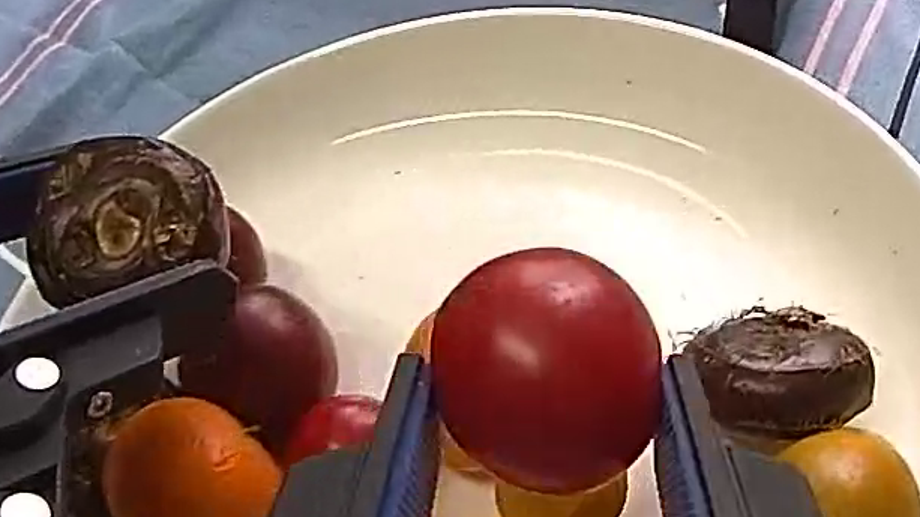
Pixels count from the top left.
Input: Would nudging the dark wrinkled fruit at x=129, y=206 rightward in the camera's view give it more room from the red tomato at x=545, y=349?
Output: No.
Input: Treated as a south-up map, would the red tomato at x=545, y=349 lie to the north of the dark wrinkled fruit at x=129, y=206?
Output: Yes.
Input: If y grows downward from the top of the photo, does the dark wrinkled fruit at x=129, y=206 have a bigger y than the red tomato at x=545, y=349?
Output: No.
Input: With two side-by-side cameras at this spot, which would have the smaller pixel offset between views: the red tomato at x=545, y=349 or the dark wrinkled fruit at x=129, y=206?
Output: The dark wrinkled fruit.
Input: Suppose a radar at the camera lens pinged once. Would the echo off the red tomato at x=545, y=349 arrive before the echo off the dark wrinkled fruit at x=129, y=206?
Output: Yes.
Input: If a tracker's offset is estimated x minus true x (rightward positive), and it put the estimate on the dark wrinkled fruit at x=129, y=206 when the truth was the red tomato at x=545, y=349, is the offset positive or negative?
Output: Negative.
